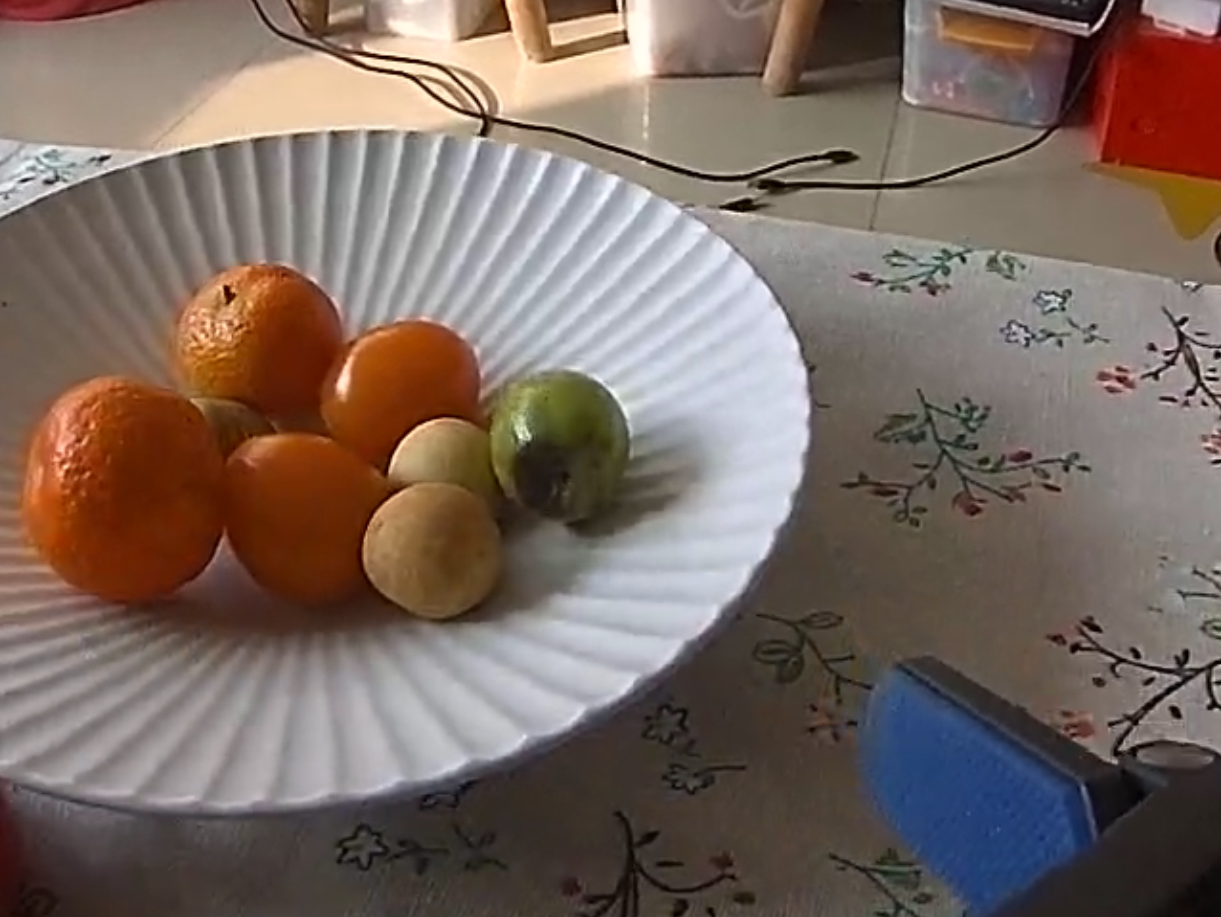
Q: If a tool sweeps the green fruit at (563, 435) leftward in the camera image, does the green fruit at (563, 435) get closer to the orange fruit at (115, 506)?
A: yes
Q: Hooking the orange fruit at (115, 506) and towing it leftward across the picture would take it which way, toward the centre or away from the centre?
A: away from the centre
